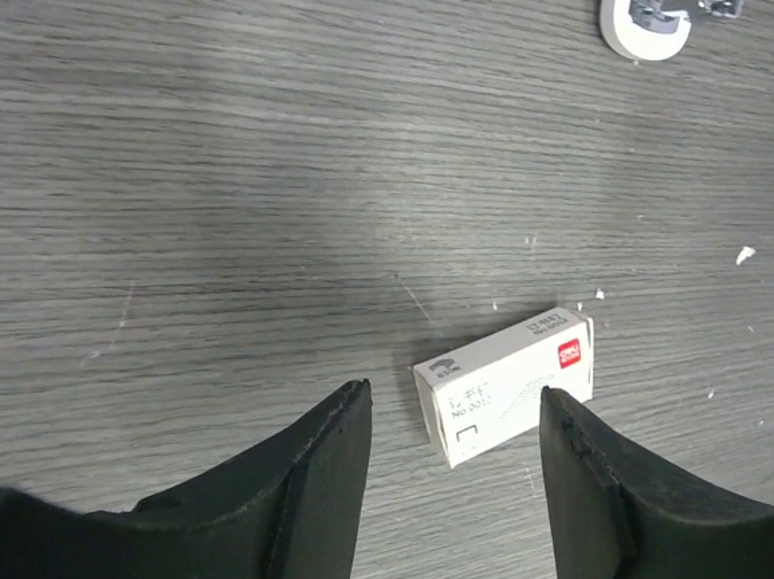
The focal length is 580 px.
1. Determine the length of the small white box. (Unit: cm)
5.8
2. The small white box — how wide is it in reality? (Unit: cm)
3.2
